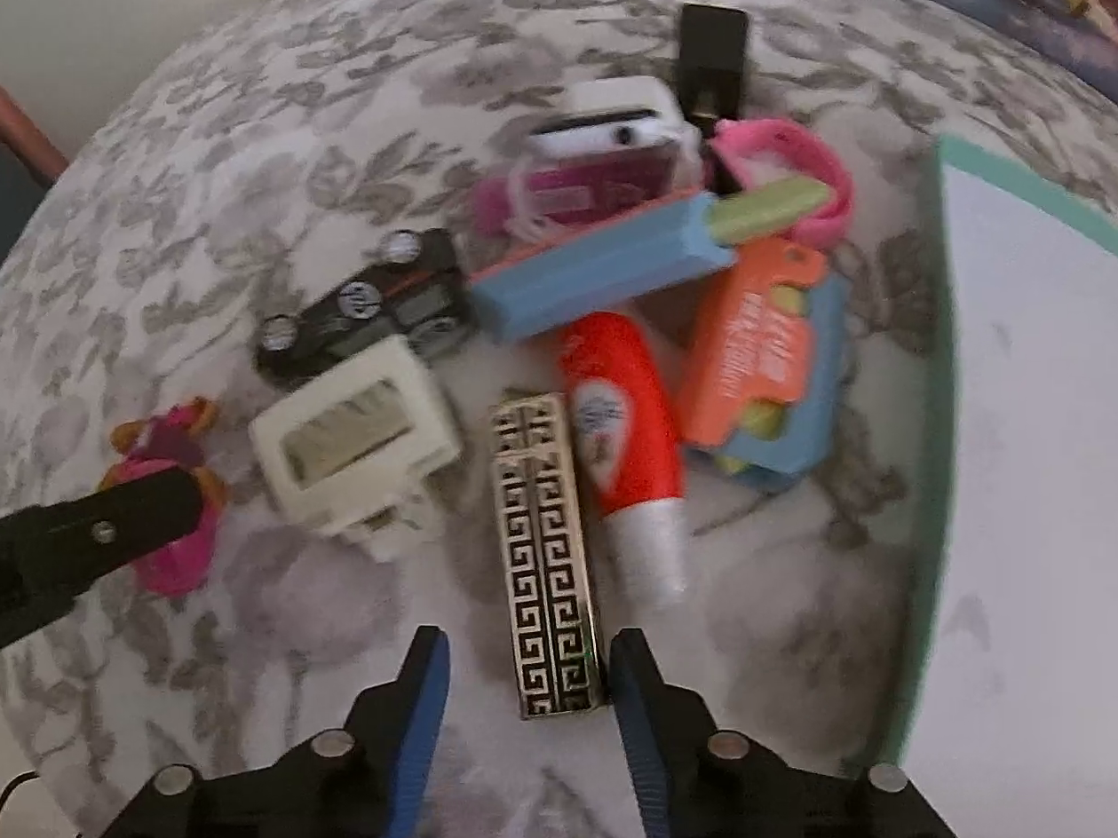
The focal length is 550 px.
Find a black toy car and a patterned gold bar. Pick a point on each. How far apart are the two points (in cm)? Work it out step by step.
Black toy car: at (412, 290), depth ≈ 14.7 cm
Patterned gold bar: at (535, 486), depth ≈ 13.4 cm
Difference across the image ≈ 6.7 cm
Depth difference = 14.7 - 13.4 = 1.3 cm
Total distance = √(difference across the image² + depth difference²) = √(6.7² + 1.3²) = 6.8 cm
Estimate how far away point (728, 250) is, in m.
0.12
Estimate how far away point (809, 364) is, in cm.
12.2
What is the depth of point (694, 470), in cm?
14.2
